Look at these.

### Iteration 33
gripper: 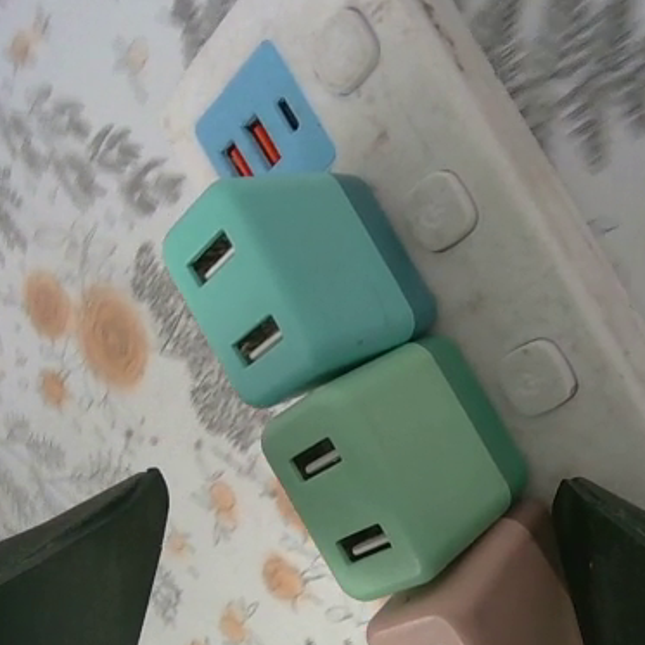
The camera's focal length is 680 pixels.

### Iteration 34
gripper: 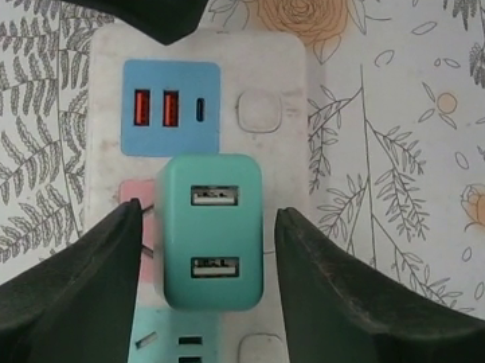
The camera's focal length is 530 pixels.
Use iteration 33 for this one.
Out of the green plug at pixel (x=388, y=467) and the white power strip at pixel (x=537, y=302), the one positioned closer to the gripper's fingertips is the green plug.
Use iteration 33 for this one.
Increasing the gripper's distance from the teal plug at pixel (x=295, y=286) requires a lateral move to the right.
